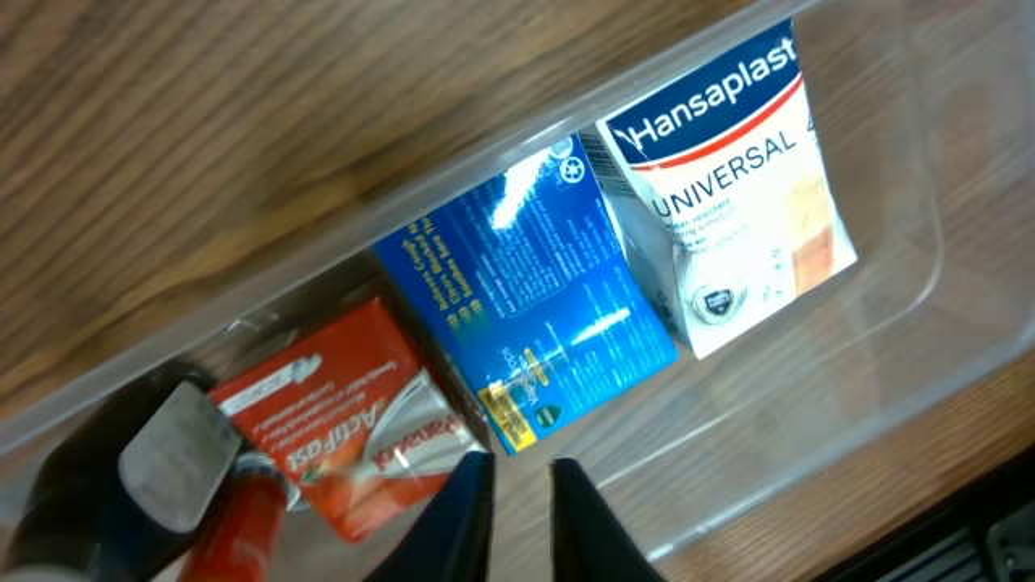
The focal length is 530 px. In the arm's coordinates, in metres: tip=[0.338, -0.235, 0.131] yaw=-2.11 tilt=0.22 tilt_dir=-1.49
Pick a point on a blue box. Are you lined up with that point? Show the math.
Blue box: pixel (508, 269)
Spot straight below the gripper: (466, 296)
Error right in the picture ≈ 0.015 m
Error up in the picture ≈ 0.009 m
Picture right, in the arm's axes = (cos(yaw), sin(yaw)) = (cos(-2.11), sin(-2.11)) = (-0.513, -0.858)
Picture up, in the arm's axes = (-sin(yaw), cos(yaw)) = (0.858, -0.513)
Move = error right × picture right + error up × picture up = 0.015 × (-0.513, -0.858) + 0.009 × (0.858, -0.513) = (0.000, -0.017) m
Goal = tip + move = (0.338, -0.235) + (0.000, -0.017) = (0.338, -0.252) m
Length of the move = √(0.000² + (-0.017)²) = 0.017 m
Lined up (within 0.02 m)? 0.017 < 0.02, so yes
